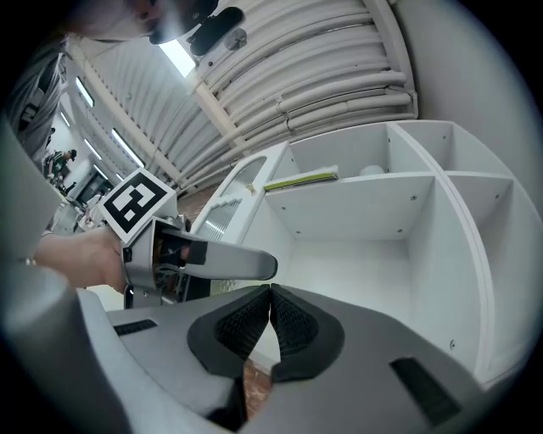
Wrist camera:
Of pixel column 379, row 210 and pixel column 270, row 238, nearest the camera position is pixel column 379, row 210.
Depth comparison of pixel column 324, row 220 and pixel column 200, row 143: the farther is pixel column 200, row 143.
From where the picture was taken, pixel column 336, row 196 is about 26.2 centimetres away.
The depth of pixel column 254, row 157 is 56.5 centimetres.
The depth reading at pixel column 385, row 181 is 19.0 centimetres.
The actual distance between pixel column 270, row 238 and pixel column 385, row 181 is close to 29.8 centimetres.
